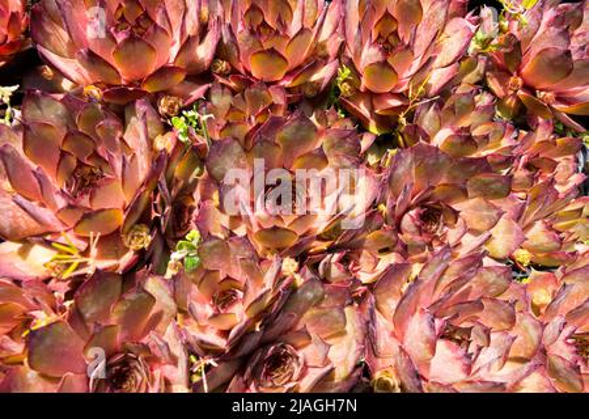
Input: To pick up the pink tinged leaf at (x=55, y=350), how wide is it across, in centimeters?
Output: I'd estimate 2.3 cm.
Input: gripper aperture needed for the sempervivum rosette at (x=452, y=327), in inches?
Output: Around 3.3 in, I'd say.
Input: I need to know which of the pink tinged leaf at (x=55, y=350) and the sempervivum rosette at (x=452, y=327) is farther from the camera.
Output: The more distant is the sempervivum rosette.
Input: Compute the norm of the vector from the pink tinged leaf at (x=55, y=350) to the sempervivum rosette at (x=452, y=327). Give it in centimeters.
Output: I get 19.7 cm.
